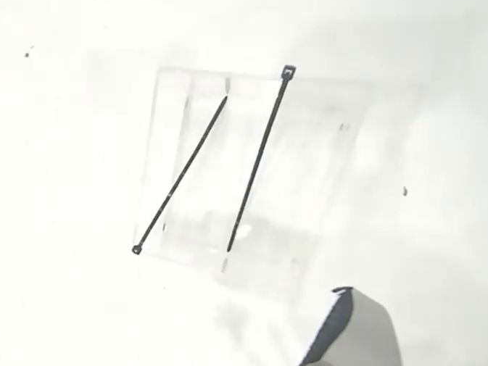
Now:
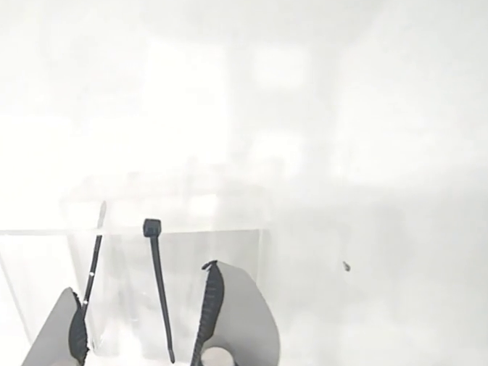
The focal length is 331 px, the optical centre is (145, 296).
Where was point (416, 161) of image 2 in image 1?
[485, 116]
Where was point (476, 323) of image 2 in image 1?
out of view
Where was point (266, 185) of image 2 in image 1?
[372, 109]
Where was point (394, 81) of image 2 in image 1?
out of view
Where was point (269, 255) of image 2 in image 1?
[351, 169]
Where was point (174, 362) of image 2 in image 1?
[234, 253]
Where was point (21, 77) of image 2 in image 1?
out of view
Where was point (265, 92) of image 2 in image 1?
[398, 36]
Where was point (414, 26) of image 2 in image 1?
out of view
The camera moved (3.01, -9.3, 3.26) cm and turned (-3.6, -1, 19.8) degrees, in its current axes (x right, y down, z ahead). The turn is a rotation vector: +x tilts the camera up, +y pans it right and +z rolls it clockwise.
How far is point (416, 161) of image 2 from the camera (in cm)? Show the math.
In image 1: (485, 116)
Lens distortion: small
Without the rotation = (485, 116) rotated by (3.6, 1, -19.8) degrees = (423, -30)
Shift in y = -30 - 161 = -191 px
Pixels from centre = -30 - 296 = -326 px
Depth = (focal length × move down - pixels from centre × move ahead) / shift = (331 × (-9.3) - (-326) × 3.26) / (-191) = (-3078.3 - (-1062.76)) / (-191) = -2015.54 / (-191) = 10.6 cm
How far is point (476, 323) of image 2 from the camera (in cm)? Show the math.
In image 1: out of view, so can't triangulate
Depth ≈ 12.3 cm
